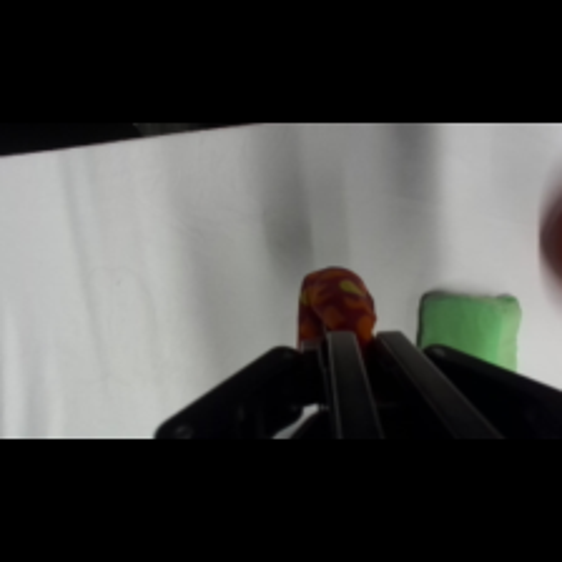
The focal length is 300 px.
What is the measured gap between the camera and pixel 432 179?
0.999ft

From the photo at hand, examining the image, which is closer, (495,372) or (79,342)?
(495,372)

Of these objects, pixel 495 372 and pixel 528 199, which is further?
pixel 528 199

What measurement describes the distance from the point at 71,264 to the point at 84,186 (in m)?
0.076

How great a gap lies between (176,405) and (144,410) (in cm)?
3.4

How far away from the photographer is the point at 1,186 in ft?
0.940

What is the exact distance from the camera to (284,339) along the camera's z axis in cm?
31.5

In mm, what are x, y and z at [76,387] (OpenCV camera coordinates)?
(-210, 106, 310)

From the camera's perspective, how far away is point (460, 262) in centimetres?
31.5

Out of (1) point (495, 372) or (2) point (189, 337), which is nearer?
(1) point (495, 372)

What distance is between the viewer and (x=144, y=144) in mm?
288

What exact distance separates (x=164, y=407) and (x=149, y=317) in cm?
9.7

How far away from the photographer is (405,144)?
0.300 metres

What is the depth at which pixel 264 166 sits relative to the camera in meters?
0.295

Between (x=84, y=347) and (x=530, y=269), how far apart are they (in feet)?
1.534

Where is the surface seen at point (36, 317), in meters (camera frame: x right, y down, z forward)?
(-0.244, 0.032, 0.301)

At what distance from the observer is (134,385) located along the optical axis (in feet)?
1.026
